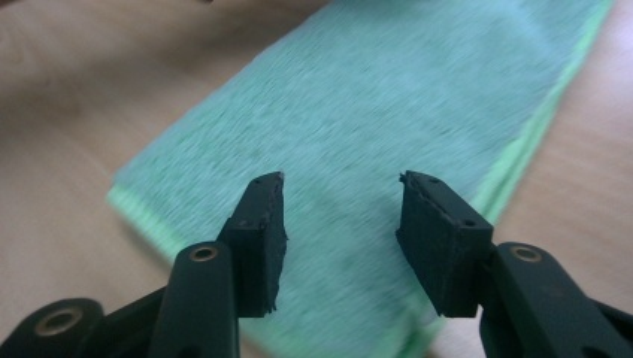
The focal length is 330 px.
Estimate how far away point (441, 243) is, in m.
0.074
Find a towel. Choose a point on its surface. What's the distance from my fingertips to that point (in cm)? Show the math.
Where the fingertips would meet: pixel (341, 197), depth ≈ 11.2 cm
Towel: pixel (373, 112), depth ≈ 15.0 cm
Forward = object depth - fingertip depth = 15.0 - 11.2 = 3.8 cm
Right of the fingertips ≈ 1.8 cm
Down from the fingertips ≈ -3.7 cm
Distance = sqrt(forward^2 + right^2 + down^2) = sqrt(3.8^2 + 1.8^2 + (-3.7)^2) = 5.6 cm
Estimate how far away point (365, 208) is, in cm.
11.9
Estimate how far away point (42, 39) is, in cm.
22.2
